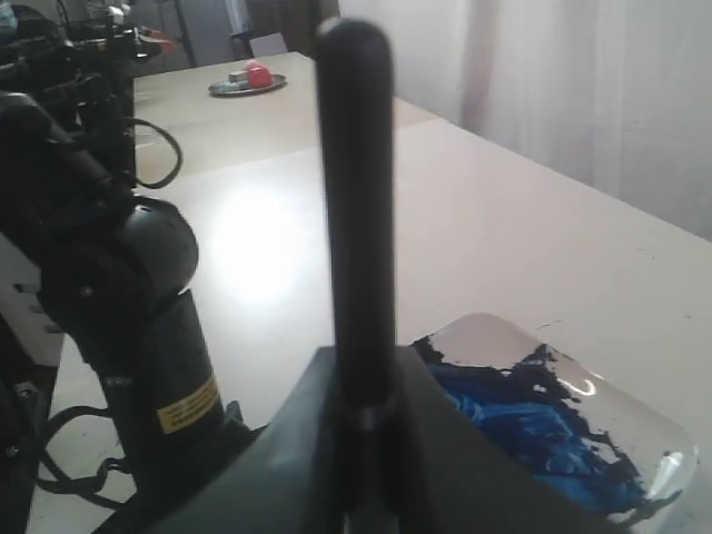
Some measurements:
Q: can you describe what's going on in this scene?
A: a long pale tabletop stretches into the background, with black robot arm parts on the left and a dark upright gripper part close to the camera. a light tray with something blue in it sits on the right, and a plate with a red item and some other things is at the far end. a pale, curtain-like backdrop runs along the back of the table.
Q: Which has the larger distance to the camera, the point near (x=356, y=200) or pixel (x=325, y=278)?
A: pixel (x=325, y=278)
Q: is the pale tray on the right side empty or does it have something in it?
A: it's not empty, there's some crumpled dark blue material in it.
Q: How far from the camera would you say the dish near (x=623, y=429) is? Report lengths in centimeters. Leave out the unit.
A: 43.2
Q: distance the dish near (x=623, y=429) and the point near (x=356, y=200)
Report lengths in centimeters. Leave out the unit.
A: 43.6
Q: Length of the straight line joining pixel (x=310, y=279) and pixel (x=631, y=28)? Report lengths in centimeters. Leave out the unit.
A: 59.3
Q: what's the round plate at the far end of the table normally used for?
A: it's normally used for holding or serving food.
